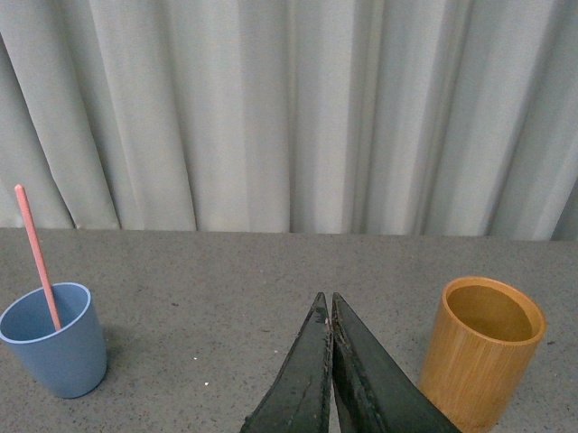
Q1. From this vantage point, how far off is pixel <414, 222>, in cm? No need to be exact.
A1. 65

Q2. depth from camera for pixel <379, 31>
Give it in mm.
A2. 520

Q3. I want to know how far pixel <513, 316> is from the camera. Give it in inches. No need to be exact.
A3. 13

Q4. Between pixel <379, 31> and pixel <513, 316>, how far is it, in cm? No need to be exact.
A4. 42

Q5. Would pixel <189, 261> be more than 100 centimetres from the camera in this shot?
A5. nope

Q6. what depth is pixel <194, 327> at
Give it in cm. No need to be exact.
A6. 45

